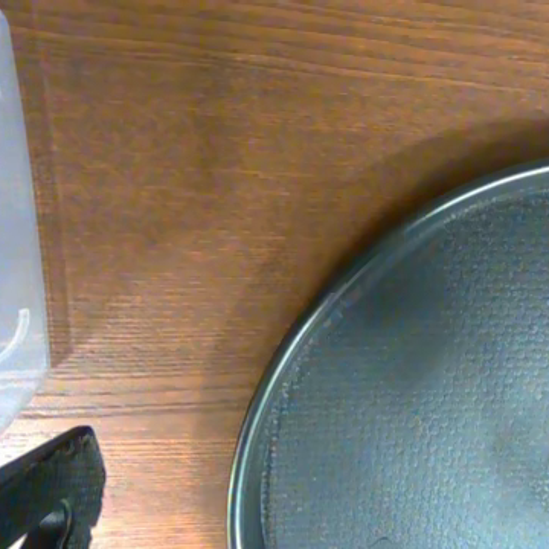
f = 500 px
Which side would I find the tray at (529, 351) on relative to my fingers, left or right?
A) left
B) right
B) right
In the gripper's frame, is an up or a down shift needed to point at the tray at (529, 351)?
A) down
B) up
A) down
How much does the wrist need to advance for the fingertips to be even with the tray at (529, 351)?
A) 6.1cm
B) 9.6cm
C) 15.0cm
C) 15.0cm
